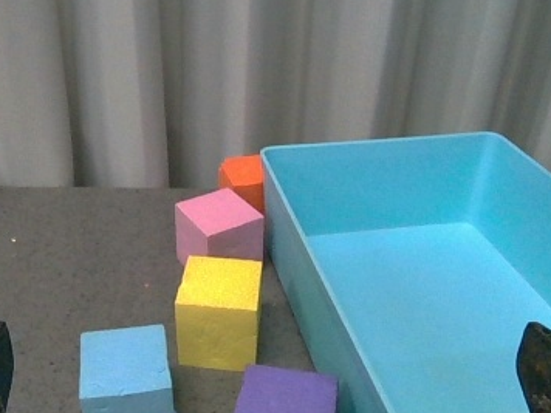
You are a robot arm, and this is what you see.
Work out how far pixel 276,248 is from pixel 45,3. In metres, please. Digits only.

0.341

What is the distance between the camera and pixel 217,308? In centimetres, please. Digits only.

43.2

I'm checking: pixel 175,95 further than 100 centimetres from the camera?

no

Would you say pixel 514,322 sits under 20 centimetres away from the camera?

no

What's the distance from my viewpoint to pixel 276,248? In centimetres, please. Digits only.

55.5

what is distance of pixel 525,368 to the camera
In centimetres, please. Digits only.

10.3

